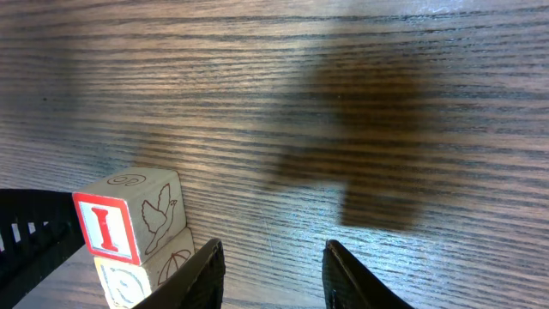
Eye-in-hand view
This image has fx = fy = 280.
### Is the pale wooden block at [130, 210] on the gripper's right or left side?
Easy: left.

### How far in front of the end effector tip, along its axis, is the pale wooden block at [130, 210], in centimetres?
1.4 cm or so.

